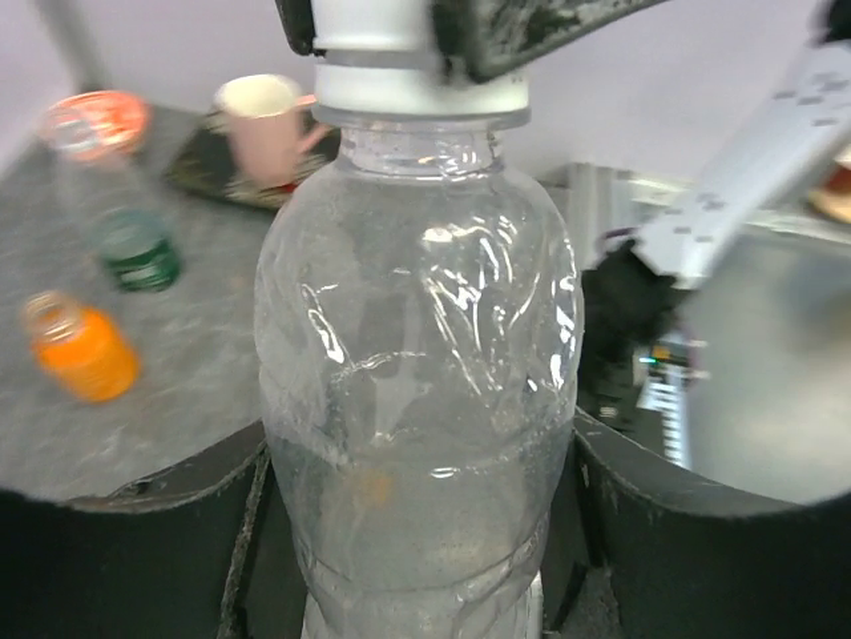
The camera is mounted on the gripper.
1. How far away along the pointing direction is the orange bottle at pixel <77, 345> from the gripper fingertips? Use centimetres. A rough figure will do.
18 centimetres in the pointing direction.
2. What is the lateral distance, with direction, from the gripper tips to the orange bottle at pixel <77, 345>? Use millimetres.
From here, 293 millimetres to the left.
